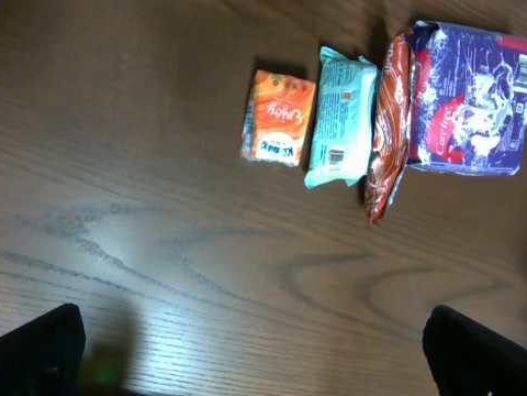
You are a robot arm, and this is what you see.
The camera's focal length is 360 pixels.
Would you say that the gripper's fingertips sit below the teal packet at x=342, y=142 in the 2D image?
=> Yes.
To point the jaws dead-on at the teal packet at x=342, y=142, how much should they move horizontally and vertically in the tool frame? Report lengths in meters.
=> Move 0.078 m right and 0.022 m down.
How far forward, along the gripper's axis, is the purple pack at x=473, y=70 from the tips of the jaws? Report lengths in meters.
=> 0.256 m or so.
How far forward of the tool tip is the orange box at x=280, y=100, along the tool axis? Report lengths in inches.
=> Roughly 9.3 in.
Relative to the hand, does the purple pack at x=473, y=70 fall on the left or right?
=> Should be right.
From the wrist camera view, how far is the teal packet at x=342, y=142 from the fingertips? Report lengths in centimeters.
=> Around 24.7 cm, I'd say.
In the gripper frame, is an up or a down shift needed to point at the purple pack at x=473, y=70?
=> It's up.
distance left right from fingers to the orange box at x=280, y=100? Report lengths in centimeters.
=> For the orange box at x=280, y=100: 2.3 cm right.
